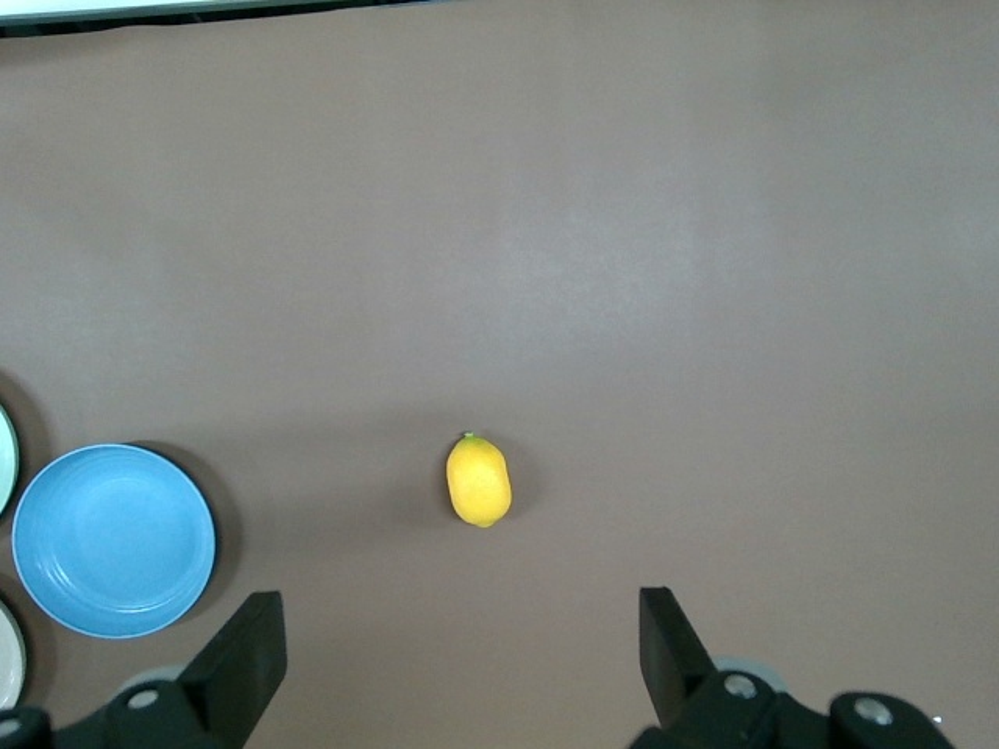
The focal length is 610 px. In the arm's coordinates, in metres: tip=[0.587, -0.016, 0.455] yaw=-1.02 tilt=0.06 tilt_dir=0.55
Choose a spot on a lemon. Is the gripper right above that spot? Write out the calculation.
Lemon: pixel (476, 464)
Where the gripper would land: (488, 412)
Gap right in the picture ≈ -0.010 m
Gap up in the picture ≈ -0.042 m
Picture right, in the arm's axes = (cos(yaw), sin(yaw)) = (cos(-1.02), sin(-1.02)) = (0.523, -0.852)
Picture up, in the arm's axes = (-sin(yaw), cos(yaw)) = (0.852, 0.523)
Move = gap right * picture right + gap up * picture up = -0.010 * (0.523, -0.852) + (-0.042) * (0.852, 0.523) = (-0.041, -0.013) m
Goal = tip + move = (0.587, -0.016) + (-0.041, -0.013) = (0.546, -0.029) m
Length of the move = sqrt((-0.041)^2 + (-0.013)^2) = 0.043 m
Lined up (within 0.02 m)? 0.043 >= 0.02, so no
